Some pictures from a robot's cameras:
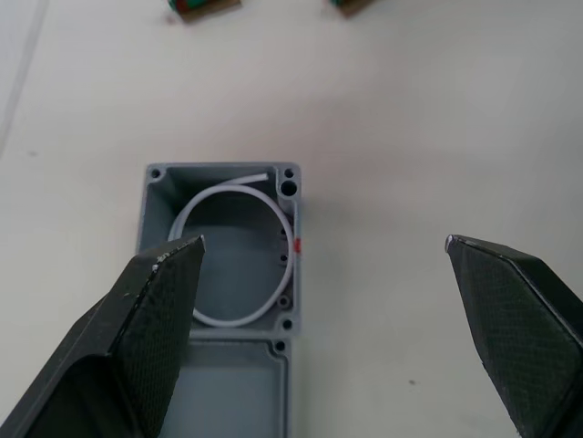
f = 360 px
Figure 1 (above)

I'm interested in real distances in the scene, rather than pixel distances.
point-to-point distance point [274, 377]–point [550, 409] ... 0.127 metres
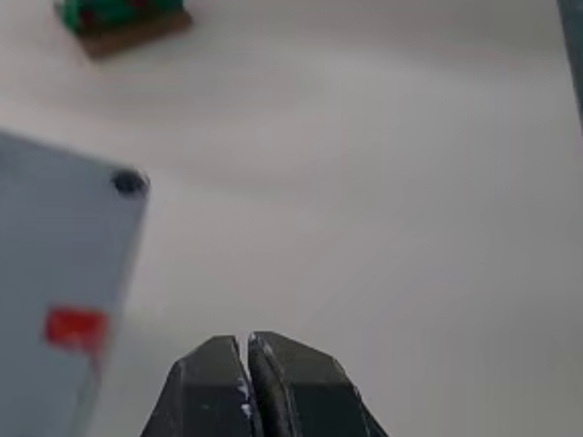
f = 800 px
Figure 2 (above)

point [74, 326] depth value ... 0.141 metres
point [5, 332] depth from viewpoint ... 0.137 metres
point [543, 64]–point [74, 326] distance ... 0.260 metres
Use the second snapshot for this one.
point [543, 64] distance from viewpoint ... 0.346 metres
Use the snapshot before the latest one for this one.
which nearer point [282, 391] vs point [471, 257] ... Point [471, 257]
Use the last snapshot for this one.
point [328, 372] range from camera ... 0.081 metres
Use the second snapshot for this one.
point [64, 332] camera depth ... 0.140 metres
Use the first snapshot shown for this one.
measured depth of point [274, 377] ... 0.169 metres
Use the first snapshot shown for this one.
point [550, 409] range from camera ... 0.061 metres
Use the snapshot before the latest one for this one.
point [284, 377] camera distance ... 0.169 metres
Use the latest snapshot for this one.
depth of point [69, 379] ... 0.135 metres
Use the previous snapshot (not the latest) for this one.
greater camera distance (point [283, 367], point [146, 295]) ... Point [283, 367]
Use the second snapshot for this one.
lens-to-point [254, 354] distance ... 0.087 metres
